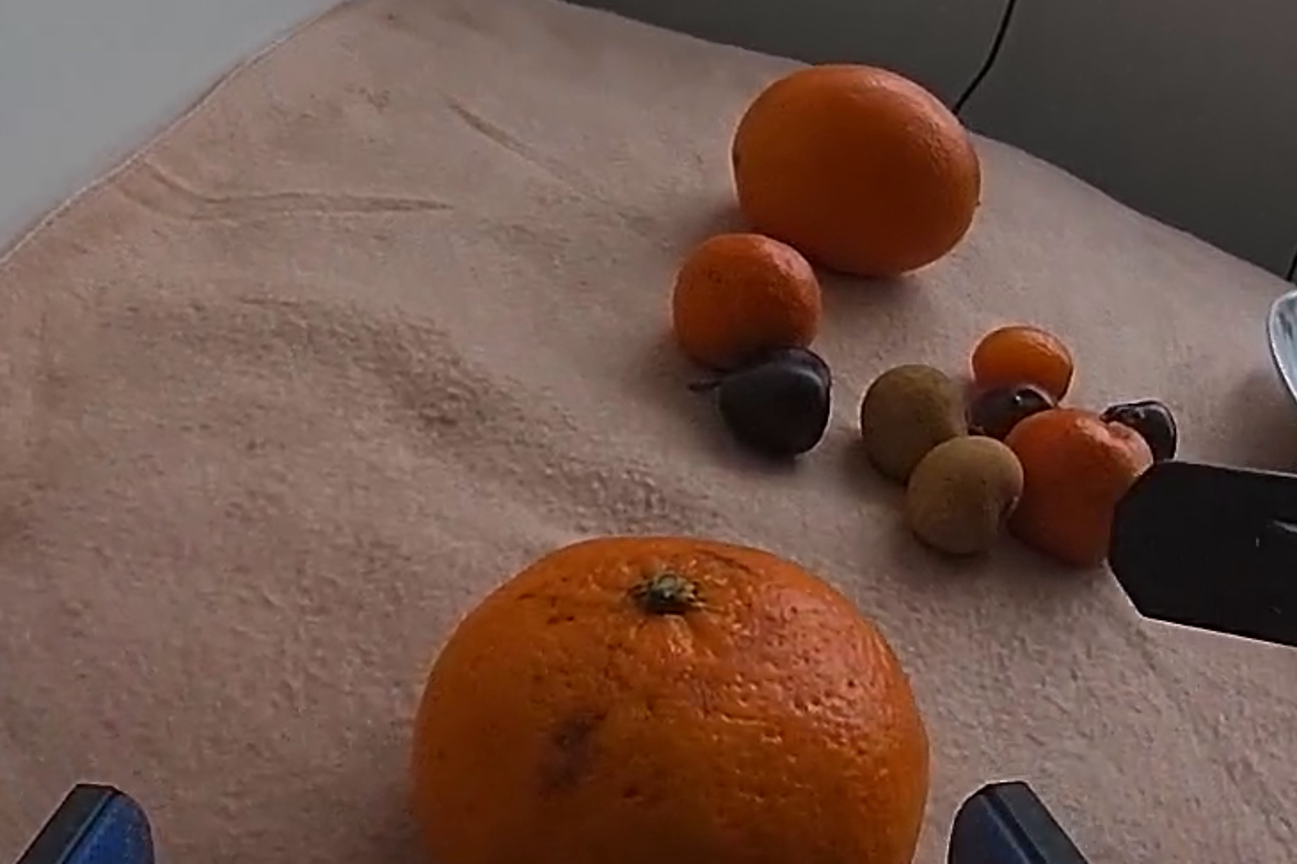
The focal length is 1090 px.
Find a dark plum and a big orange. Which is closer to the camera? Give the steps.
Dark plum: pixel (777, 402), depth ≈ 24.3 cm
Big orange: pixel (667, 767), depth ≈ 12.4 cm
Comparison: 12.4 < 24.3
Closer to the camera: big orange
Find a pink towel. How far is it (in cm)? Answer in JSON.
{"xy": [148, 541], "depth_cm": 19.5}
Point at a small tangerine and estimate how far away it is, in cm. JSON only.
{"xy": [747, 296], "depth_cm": 25.6}
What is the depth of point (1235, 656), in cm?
23.2
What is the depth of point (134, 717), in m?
0.170
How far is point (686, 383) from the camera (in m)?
0.266
